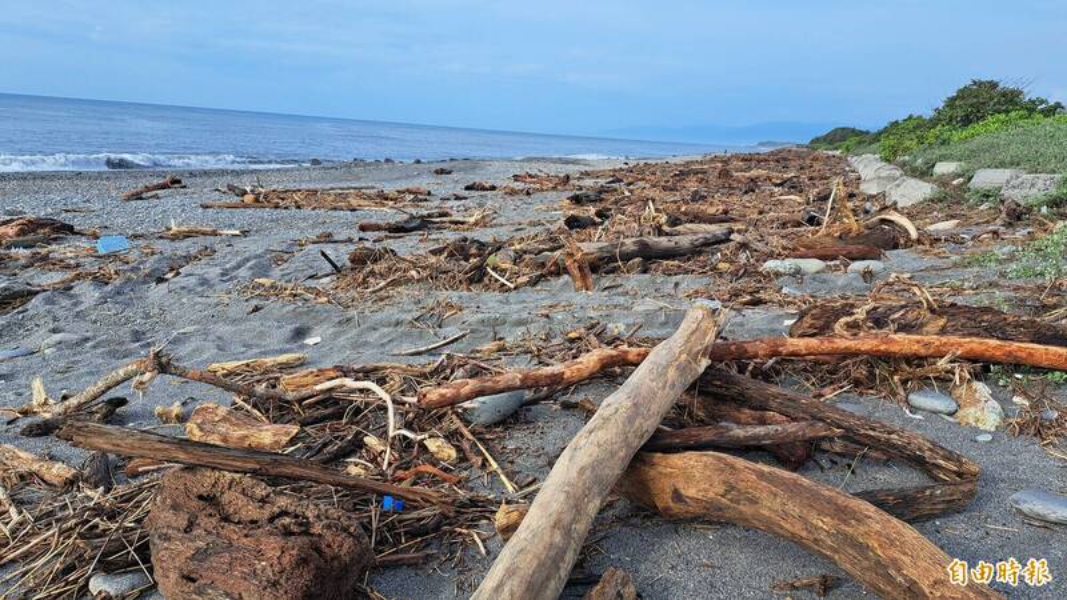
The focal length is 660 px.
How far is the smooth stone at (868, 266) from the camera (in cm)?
544.1
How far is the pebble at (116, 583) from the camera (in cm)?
200.6
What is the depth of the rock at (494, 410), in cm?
291.4
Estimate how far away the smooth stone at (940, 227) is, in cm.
728.5
